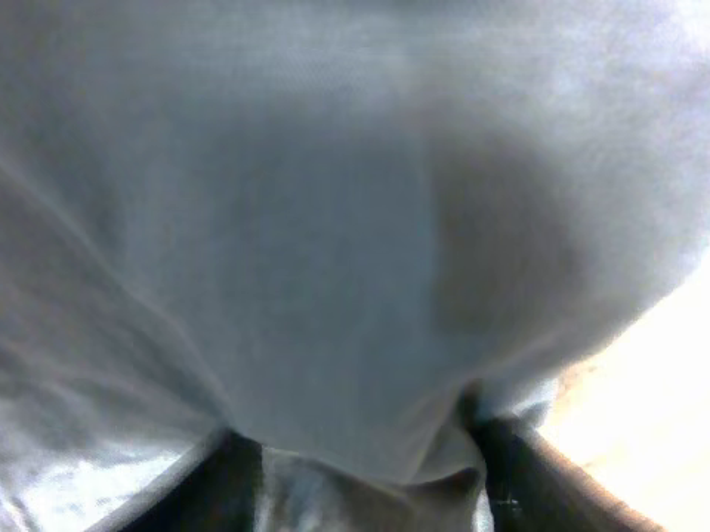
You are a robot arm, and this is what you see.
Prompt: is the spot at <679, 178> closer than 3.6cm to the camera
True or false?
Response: False

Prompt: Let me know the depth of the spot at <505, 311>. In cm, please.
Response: 7.5cm

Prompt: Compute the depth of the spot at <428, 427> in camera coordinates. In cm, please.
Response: 8.8cm

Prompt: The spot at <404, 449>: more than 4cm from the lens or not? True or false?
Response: True

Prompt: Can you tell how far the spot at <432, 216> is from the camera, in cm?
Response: 7.0cm

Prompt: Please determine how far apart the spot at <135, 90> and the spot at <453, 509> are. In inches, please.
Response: 3.6in

